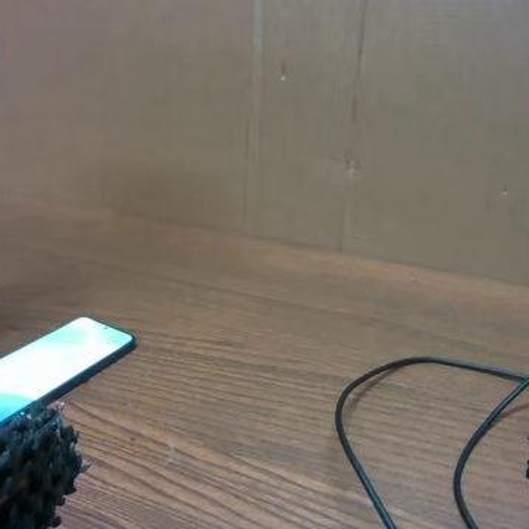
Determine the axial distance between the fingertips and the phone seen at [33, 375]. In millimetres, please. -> 239 millimetres in the pointing direction.
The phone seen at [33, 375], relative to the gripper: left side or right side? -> The phone seen at [33, 375]? left.
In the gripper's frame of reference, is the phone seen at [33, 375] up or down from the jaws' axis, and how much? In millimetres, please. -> The gripper should go 173 millimetres down.
